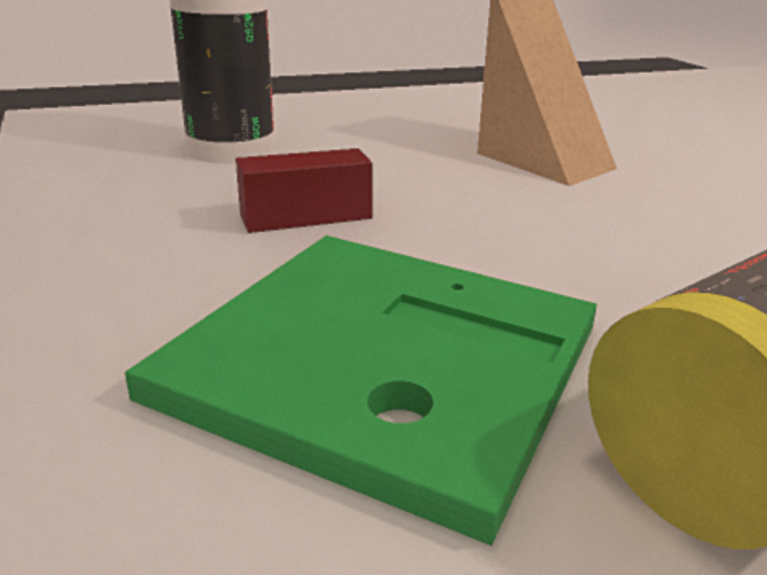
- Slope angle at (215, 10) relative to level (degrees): 89°
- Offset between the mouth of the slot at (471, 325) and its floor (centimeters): 0.4 centimeters
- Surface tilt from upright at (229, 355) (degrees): 90°
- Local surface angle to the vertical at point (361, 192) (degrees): 0°
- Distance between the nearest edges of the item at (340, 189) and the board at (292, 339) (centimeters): 3.9 centimeters
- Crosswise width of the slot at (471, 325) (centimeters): 1.8 centimeters
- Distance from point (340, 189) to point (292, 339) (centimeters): 13.7 centimeters
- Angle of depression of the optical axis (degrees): 29°
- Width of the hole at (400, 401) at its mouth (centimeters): 2.2 centimeters
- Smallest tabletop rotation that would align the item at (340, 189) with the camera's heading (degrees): 70°
